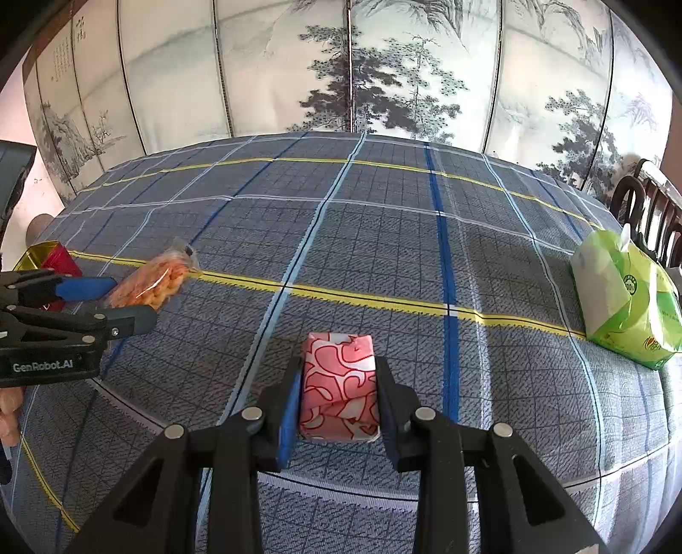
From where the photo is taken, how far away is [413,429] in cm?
7.3

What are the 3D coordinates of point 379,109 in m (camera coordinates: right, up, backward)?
(0.142, 0.605, -0.692)

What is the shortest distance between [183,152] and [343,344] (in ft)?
1.801

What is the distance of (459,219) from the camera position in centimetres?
21.5

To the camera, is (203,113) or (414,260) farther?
(203,113)

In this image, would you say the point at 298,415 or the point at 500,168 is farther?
the point at 500,168

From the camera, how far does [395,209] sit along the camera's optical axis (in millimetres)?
224

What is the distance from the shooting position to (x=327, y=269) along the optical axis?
6.89 inches

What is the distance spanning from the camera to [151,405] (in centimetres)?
11.1

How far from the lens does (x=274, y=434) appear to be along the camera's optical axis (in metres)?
0.071

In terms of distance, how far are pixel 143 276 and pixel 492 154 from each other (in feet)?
3.489

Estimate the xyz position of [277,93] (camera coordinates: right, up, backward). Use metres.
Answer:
(-0.203, 0.706, -0.700)

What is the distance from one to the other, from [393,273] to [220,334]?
4.59 inches

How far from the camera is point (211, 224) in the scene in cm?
21.9

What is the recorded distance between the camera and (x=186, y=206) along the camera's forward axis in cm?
24.9

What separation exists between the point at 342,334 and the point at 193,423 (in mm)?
90

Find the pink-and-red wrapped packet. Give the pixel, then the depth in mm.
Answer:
[339,388], 99 mm

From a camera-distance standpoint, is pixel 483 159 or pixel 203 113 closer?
pixel 483 159
